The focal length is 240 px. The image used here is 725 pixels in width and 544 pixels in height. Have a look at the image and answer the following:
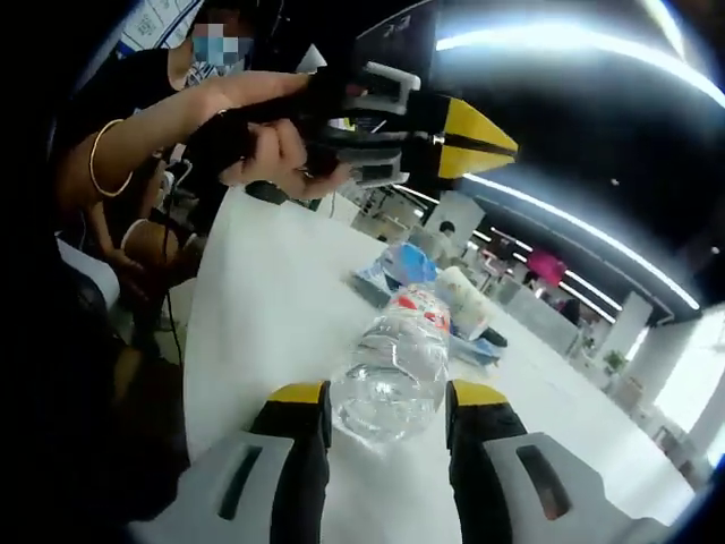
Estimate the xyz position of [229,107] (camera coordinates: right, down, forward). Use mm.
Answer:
(-86, -96, 87)

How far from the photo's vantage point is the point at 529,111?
194.9 cm

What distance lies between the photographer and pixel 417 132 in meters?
0.123

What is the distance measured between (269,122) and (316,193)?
0.060 metres

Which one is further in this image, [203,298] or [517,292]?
[517,292]

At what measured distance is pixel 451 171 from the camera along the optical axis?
13.1cm

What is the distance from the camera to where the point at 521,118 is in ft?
7.115

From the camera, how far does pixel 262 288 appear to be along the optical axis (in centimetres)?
18.5

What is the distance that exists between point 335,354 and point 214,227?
0.633ft

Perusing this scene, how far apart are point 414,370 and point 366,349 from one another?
2.4cm

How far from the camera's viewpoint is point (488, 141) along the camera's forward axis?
12.2 centimetres

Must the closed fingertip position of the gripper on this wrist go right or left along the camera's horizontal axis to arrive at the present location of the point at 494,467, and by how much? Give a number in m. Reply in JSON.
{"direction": "right", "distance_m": 0.019}

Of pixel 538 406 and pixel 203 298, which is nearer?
pixel 203 298

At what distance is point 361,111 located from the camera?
0.393 feet

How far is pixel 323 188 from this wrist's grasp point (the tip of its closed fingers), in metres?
0.129

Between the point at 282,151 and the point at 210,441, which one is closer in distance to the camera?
the point at 210,441

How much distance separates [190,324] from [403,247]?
0.318 meters

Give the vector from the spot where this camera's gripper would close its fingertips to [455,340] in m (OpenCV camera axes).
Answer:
(0.077, 0.020, 0.150)

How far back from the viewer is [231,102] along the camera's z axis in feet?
0.282

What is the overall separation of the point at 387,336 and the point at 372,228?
461.7 centimetres

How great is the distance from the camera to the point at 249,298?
0.162 metres

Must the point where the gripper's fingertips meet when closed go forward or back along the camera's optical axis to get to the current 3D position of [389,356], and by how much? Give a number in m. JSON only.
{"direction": "back", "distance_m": 0.023}

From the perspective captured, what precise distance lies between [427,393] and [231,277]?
16.8 cm

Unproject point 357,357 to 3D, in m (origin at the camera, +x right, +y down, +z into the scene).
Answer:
(-0.012, 0.037, 0.108)

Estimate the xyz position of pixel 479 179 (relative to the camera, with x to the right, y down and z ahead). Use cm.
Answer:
(193.8, -199.4, 429.0)

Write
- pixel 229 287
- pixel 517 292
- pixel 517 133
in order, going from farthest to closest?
pixel 517 133 → pixel 517 292 → pixel 229 287

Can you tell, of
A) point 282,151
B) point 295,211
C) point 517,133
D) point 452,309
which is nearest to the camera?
point 282,151
